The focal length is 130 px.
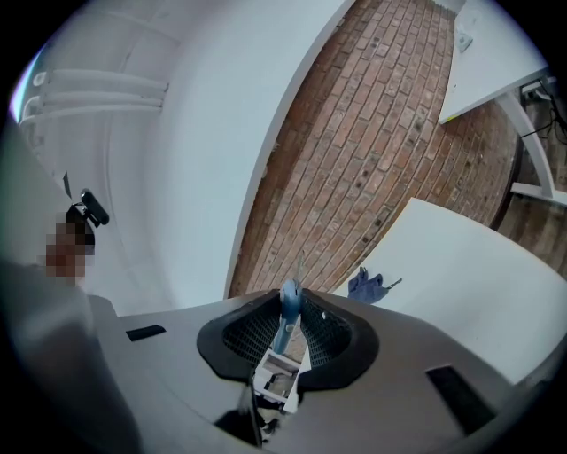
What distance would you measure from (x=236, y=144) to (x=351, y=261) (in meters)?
0.828

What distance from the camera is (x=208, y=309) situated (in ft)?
0.200

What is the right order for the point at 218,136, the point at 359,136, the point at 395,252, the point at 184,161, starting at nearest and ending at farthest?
the point at 395,252
the point at 359,136
the point at 218,136
the point at 184,161

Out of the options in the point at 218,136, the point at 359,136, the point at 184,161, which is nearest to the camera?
the point at 359,136

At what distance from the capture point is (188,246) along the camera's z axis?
3.285 feet

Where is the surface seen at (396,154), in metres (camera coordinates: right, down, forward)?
(0.467, -0.308, 0.450)

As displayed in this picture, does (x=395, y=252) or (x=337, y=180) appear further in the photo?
(x=337, y=180)

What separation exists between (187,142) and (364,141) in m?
1.036

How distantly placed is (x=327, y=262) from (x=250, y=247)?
520mm

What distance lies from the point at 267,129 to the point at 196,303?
211.9cm

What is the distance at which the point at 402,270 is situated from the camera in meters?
0.301

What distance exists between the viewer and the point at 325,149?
1.829ft

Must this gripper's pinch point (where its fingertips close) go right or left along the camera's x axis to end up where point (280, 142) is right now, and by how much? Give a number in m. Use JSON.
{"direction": "left", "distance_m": 0.037}

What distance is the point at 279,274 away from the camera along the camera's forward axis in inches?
34.81

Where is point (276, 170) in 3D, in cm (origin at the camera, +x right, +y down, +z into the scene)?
(-6.4, -28.7, 67.1)

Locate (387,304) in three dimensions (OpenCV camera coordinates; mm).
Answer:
(268, 215, 284)

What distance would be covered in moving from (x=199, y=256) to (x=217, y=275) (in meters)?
0.219

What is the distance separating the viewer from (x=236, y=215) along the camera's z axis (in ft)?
2.251

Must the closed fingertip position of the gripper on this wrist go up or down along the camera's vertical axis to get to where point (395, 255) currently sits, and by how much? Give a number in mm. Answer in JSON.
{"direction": "down", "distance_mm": 47}

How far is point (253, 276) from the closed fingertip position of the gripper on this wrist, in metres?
0.986

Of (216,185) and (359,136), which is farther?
(216,185)

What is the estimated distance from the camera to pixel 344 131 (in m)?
0.503

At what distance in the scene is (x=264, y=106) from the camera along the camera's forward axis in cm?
46.1

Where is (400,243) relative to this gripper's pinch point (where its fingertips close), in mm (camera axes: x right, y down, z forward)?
(379, 7, 263)

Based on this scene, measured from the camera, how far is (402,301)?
24.3 centimetres

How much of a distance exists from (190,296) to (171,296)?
1441 mm

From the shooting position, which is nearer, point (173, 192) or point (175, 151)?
point (175, 151)
